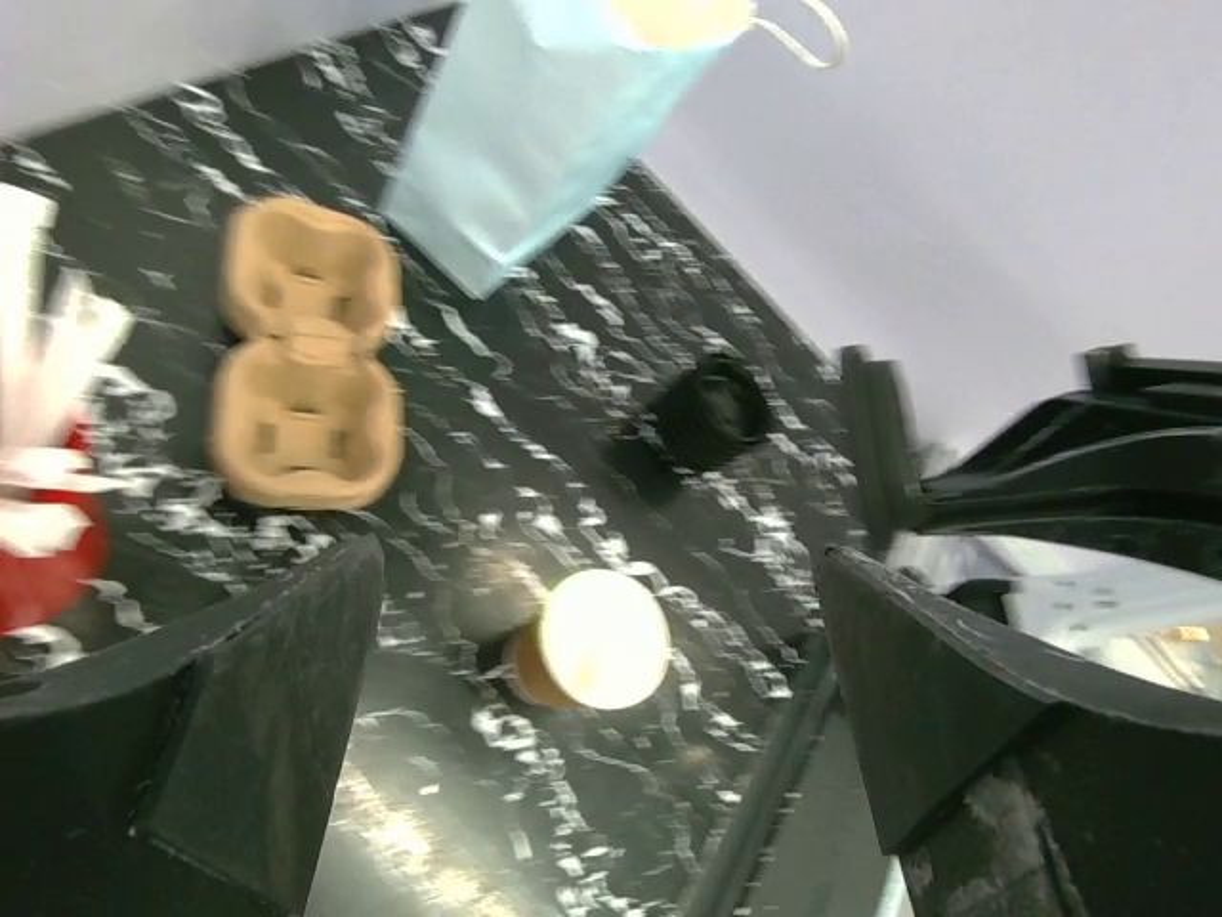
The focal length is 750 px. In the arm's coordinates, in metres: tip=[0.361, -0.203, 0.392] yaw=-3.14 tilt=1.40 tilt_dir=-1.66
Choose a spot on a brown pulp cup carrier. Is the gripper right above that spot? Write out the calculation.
Brown pulp cup carrier: at (308, 409)
Where the gripper would land: (304, 767)
Gap right in the picture ≈ -0.047 m
Gap up in the picture ≈ 0.220 m
Picture right, in the arm's axes = (cos(yaw), sin(yaw)) = (cos(-3.14), sin(-3.14)) = (-1.000, -0.002)
Picture up, in the arm's axes = (-sin(yaw), cos(yaw)) = (0.002, -1.000)
Move = gap right × picture right + gap up × picture up = -0.047 × (-1.000, -0.002) + 0.220 × (0.002, -1.000) = (0.047, -0.220) m
Goal = tip + move = (0.361, -0.203) + (0.047, -0.220) = (0.408, -0.423) m
Length of the move = √(0.047² + (-0.220)²) = 0.225 m
Lined up (within 0.02 m)? 0.225 ≥ 0.02, so no
